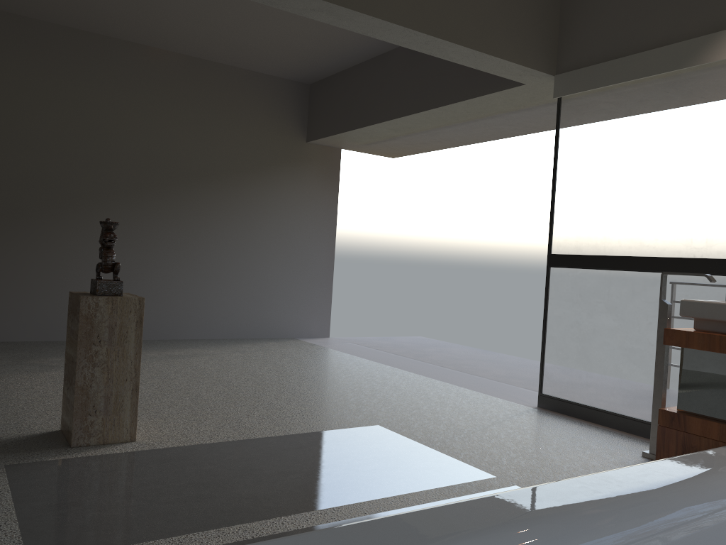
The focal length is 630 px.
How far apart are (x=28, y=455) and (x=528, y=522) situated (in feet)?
7.99

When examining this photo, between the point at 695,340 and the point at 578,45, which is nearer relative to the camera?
the point at 695,340

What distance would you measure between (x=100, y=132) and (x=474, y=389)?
4.32 meters

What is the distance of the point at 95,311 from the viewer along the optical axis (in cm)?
292

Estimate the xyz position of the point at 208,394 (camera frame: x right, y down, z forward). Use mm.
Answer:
(-1023, 849, 4172)

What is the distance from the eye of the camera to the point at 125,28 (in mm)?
5945

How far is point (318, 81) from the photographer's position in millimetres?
7248

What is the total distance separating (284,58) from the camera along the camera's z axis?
6.52 meters

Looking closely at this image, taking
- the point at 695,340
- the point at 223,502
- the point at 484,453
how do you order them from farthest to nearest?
the point at 484,453, the point at 695,340, the point at 223,502

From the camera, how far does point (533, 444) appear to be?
3.45 m

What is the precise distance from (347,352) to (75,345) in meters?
3.84

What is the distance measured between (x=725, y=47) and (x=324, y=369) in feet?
12.1

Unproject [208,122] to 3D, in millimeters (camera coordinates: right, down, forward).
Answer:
(-1662, -1548, 6774)

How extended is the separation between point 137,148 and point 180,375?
108 inches

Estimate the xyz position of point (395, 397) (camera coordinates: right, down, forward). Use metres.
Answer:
(0.23, 0.93, 4.46)

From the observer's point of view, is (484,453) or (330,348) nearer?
(484,453)

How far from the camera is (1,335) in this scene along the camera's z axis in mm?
5782

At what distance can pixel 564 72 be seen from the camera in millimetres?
4311

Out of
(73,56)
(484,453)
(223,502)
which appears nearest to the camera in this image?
(223,502)

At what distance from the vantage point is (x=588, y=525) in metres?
1.12

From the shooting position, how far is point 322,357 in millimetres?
6092

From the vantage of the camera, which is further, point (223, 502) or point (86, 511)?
point (223, 502)

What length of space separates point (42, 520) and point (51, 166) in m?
4.64
